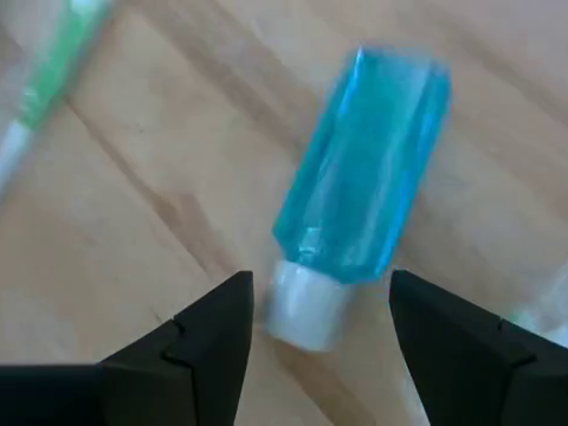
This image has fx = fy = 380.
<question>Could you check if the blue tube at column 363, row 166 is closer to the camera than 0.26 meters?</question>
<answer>Yes</answer>
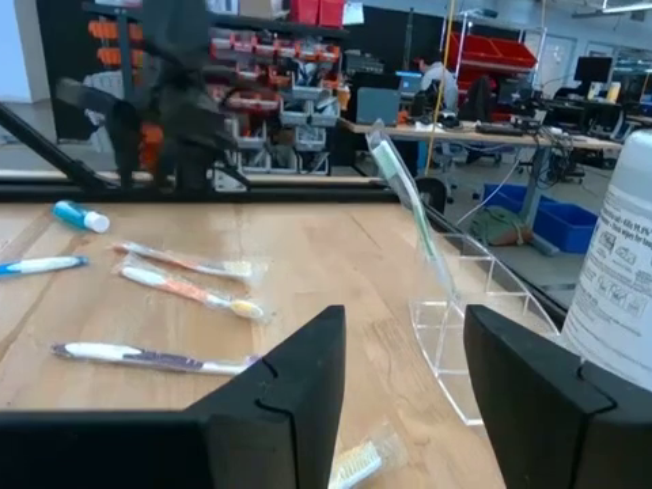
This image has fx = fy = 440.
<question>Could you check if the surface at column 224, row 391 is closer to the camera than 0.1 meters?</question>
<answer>Yes</answer>
